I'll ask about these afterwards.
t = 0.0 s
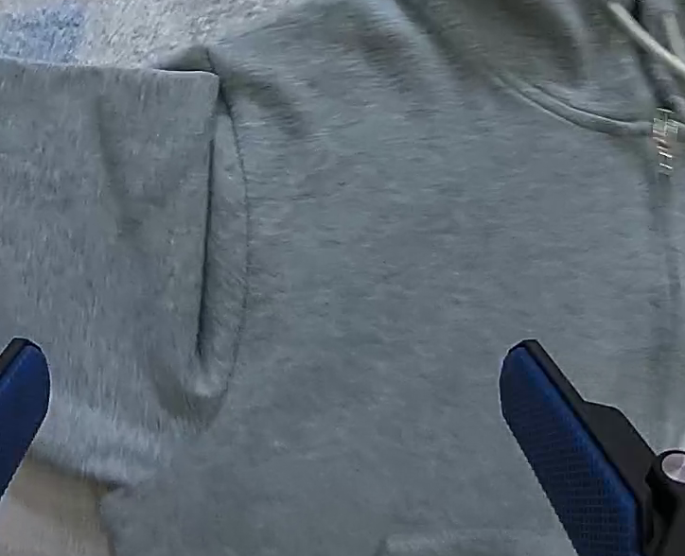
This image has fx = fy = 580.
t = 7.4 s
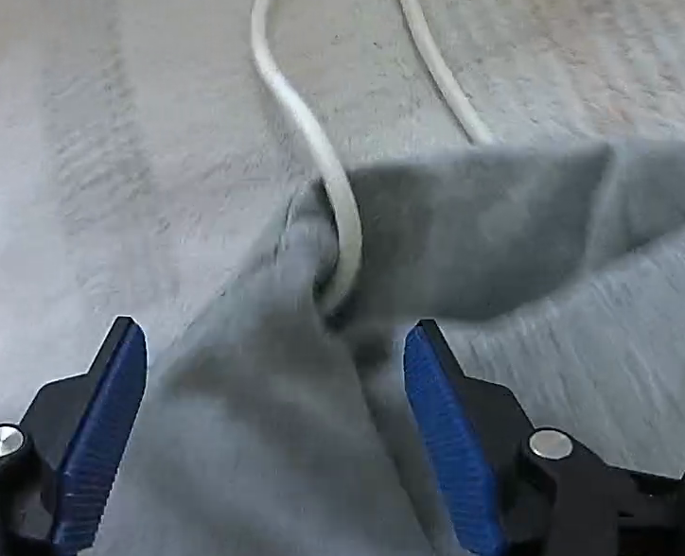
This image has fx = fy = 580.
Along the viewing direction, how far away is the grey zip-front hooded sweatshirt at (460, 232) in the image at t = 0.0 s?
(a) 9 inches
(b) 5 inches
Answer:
a
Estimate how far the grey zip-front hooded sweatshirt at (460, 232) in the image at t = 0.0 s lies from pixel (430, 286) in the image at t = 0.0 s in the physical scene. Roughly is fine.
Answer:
1 inch
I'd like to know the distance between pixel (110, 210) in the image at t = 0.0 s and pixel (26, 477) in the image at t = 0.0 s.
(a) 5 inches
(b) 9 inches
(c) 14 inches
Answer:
a
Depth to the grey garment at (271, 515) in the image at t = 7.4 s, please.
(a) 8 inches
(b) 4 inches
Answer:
a
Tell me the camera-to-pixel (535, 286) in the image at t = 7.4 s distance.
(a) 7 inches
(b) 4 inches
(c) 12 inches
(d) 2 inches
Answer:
a
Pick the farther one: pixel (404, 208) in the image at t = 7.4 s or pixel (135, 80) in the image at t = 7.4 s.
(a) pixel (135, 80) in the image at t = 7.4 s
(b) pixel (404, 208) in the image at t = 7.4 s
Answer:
a
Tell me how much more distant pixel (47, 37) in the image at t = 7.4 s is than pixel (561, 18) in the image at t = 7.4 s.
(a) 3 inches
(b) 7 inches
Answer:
a
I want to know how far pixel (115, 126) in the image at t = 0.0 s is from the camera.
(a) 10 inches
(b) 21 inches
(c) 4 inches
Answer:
a
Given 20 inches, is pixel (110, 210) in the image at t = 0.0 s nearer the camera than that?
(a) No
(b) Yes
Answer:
b
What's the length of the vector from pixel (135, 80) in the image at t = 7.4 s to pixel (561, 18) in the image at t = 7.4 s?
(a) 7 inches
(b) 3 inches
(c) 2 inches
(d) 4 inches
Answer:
a
